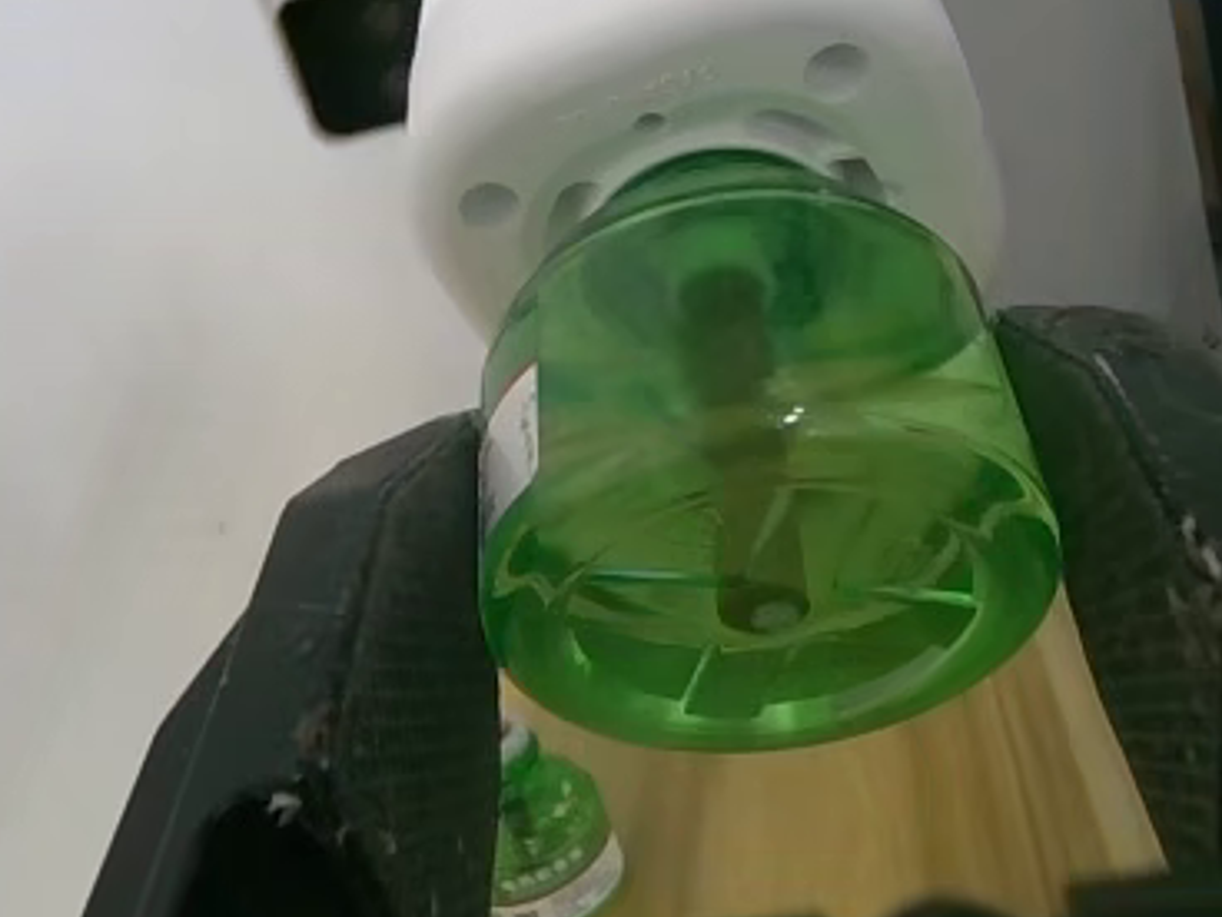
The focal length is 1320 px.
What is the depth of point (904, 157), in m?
0.116
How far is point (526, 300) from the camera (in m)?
0.105
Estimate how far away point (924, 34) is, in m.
0.112
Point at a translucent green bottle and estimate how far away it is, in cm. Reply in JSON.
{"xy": [848, 563], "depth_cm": 9.4}
